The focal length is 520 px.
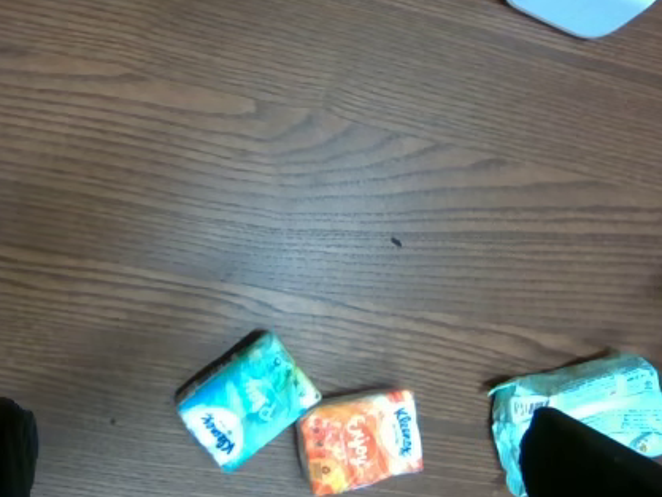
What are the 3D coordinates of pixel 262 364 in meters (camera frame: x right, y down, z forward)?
(-0.042, 0.070, 0.308)

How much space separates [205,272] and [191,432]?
102 mm

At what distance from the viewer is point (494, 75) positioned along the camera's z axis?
38.9 centimetres

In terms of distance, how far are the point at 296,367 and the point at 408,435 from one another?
0.085m

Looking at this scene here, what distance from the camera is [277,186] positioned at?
34.1 centimetres

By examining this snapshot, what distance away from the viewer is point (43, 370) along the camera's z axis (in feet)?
0.973

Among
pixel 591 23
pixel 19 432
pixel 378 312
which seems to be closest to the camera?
pixel 19 432

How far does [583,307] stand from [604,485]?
35.7cm

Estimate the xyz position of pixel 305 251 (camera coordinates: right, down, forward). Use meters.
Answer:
(-0.018, 0.002, 0.345)

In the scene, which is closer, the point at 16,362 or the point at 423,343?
the point at 16,362

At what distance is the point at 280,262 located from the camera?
340mm

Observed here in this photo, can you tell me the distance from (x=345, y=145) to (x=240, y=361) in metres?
0.159

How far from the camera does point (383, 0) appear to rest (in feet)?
1.201

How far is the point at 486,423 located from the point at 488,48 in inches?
10.62

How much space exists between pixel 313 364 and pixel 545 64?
0.279m

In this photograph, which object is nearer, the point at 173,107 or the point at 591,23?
the point at 173,107

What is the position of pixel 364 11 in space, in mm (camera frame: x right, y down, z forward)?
(22, -164, 362)

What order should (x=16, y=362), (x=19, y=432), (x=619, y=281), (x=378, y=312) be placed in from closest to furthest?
(x=19, y=432), (x=16, y=362), (x=378, y=312), (x=619, y=281)

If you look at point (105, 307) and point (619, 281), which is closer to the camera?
point (105, 307)

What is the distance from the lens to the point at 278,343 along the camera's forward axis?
0.312 m

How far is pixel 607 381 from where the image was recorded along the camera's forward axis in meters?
0.367

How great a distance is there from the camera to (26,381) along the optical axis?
0.962ft

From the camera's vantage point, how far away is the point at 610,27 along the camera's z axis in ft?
1.268
